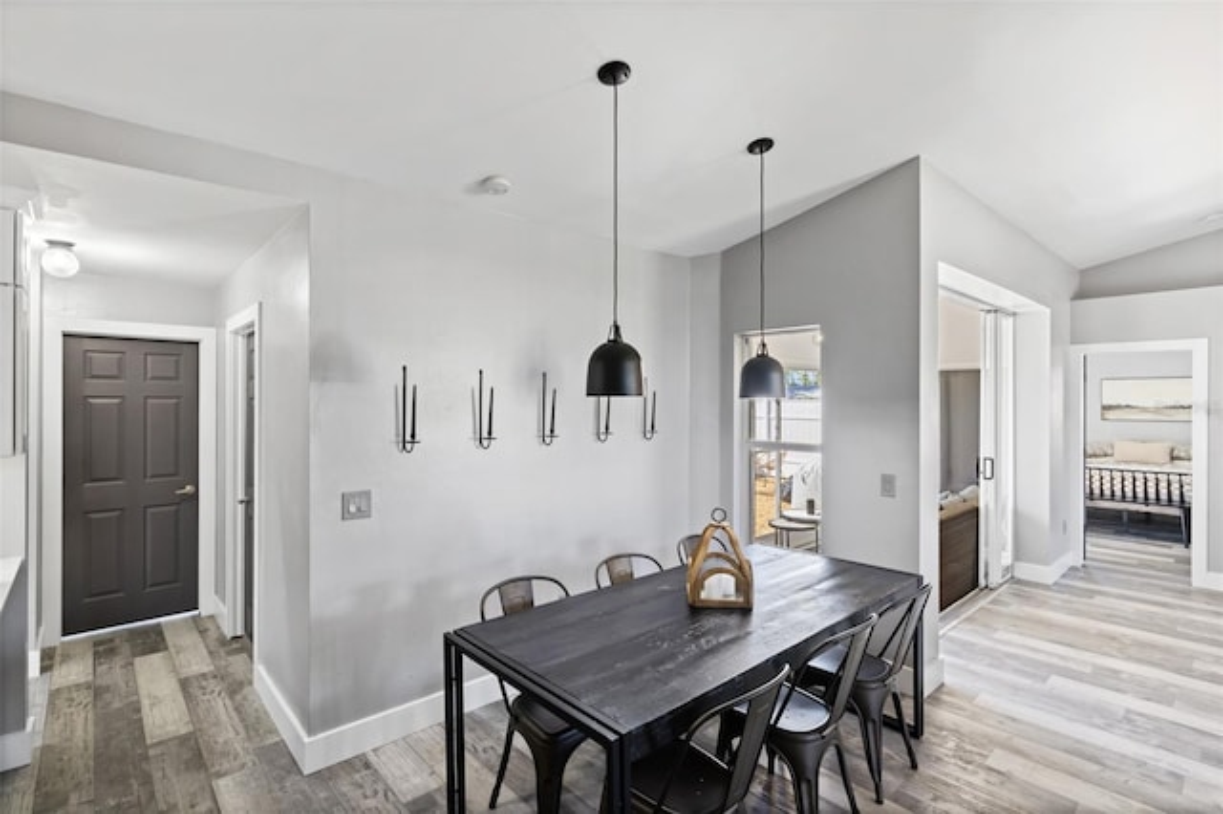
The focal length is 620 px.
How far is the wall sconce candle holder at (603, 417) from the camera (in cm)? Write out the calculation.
Edge pixels: (603, 397), (603, 443)
Actual size ≈ 28.3 cm
Size in pixels = 443 − 397 = 46 px
Depth = focal length × actual size ÷ size in pixels = 620 × 28.3 ÷ 46 = 381.4 cm
